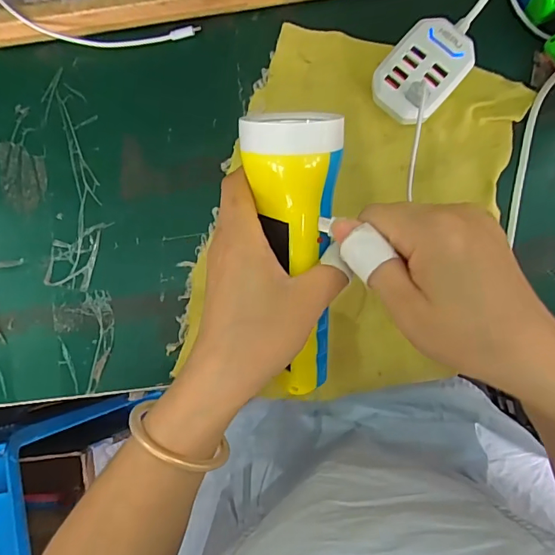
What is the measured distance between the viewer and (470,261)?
7.71 inches

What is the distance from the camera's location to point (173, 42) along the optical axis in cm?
37.3

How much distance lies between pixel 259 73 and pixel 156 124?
3.65 inches

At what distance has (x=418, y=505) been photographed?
28.0 centimetres

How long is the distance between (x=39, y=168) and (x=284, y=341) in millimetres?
274

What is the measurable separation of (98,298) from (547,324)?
0.309 metres

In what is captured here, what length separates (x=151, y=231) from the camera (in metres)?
0.366

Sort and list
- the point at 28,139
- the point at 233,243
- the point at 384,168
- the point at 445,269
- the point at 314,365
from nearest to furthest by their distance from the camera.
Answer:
the point at 445,269, the point at 233,243, the point at 314,365, the point at 384,168, the point at 28,139

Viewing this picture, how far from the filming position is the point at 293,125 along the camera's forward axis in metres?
0.220

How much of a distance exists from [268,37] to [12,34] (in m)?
0.206

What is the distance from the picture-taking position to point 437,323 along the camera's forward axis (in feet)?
0.649

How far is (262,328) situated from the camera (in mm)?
232

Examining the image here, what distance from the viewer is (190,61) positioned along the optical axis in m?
0.374

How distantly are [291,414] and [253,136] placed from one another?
0.950ft

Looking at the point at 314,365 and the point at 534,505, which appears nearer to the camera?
the point at 314,365

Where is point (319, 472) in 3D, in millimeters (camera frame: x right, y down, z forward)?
(29, 136, 319)

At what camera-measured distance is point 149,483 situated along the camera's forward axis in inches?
9.92

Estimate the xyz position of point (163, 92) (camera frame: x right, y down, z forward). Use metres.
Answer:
(-0.092, -0.150, 0.372)

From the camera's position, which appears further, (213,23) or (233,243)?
(213,23)

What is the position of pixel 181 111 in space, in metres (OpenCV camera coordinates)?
(-0.078, -0.135, 0.371)

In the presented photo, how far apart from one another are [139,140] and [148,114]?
23 millimetres

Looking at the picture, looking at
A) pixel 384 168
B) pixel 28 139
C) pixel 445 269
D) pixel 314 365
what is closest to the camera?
pixel 445 269

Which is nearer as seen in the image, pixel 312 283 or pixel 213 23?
pixel 312 283
